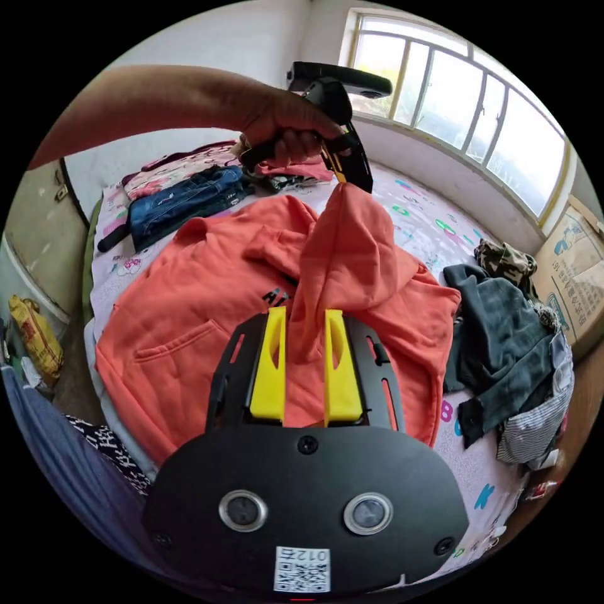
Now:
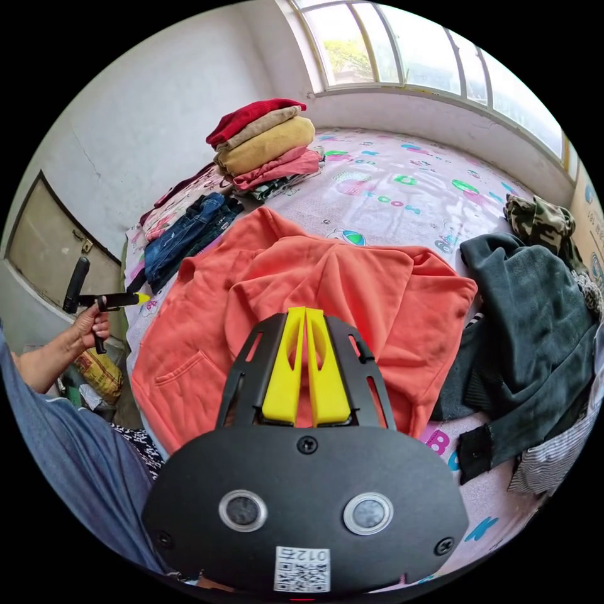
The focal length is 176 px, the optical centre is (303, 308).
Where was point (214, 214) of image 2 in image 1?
[227, 187]
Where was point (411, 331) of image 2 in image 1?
[421, 321]
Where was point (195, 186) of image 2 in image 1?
[193, 160]
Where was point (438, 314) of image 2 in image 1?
[439, 310]
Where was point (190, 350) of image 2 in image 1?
[196, 319]
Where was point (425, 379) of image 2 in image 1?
[438, 355]
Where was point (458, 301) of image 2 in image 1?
[451, 304]
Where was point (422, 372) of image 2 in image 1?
[434, 351]
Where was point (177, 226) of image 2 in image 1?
[177, 188]
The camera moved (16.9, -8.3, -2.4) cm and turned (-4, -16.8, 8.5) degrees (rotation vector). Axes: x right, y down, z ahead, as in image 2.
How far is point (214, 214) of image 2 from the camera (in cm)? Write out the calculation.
Same point in image 1: (227, 187)
Lens distortion: too large to triangulate
Estimated depth ≈ 60.0 cm
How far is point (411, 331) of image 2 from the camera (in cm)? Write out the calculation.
Same point in image 1: (421, 321)
Lens distortion: too large to triangulate
Estimated depth ≈ 28.6 cm
